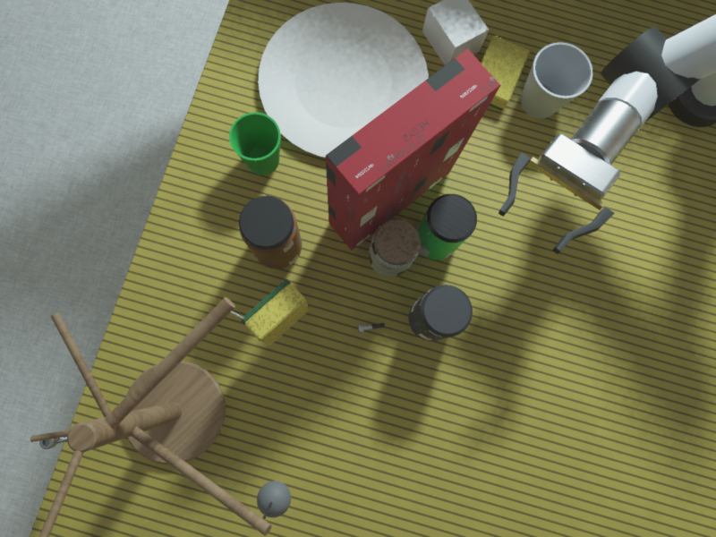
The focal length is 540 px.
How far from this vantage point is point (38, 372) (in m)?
1.48

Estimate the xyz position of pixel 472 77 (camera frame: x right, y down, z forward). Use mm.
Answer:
(121, -203, 572)

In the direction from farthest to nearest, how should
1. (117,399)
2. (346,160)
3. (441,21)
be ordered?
(441,21) > (117,399) > (346,160)

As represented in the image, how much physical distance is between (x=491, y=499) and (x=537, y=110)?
57.8 cm

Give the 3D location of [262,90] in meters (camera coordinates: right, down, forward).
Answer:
(-0.147, -0.274, 0.832)

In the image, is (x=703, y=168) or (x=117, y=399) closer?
(x=117, y=399)

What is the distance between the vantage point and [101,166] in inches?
62.43

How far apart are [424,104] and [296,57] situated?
370 mm

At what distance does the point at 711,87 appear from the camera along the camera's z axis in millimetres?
803

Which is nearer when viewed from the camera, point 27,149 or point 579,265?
point 579,265

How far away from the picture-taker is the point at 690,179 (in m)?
0.85

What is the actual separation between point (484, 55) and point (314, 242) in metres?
0.39

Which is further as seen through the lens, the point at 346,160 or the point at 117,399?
the point at 117,399

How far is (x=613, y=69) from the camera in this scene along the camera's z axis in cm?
66.1

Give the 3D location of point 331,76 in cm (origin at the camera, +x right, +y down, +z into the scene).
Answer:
(-4.2, -30.3, 85.3)

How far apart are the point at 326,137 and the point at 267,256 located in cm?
23.4

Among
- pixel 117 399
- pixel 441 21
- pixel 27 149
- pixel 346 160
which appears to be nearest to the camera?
pixel 346 160

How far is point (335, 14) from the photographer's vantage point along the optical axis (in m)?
0.86

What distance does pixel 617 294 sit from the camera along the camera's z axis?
812 millimetres

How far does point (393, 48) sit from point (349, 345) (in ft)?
1.55

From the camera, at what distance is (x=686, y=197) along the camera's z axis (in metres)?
0.84

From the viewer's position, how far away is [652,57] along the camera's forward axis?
635 millimetres

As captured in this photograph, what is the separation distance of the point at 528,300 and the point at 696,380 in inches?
10.67
